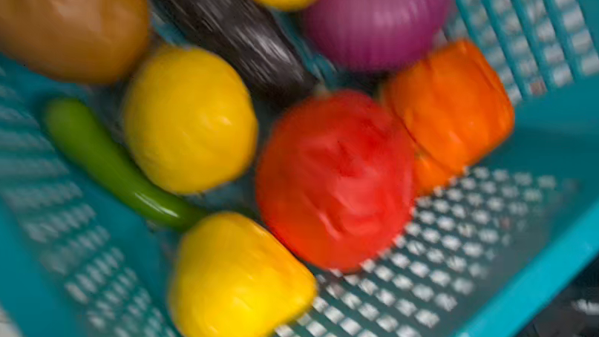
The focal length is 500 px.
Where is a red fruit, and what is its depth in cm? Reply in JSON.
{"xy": [338, 155], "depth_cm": 19.8}
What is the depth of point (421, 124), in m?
0.231
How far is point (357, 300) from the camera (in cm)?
22.2
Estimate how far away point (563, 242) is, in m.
0.200
